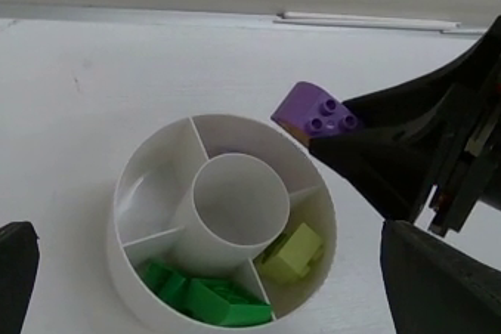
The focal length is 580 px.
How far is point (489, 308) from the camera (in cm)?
8.9
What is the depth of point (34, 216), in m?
0.43
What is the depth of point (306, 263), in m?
0.39
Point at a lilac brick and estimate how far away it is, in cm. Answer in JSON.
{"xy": [309, 111], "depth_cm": 36.2}
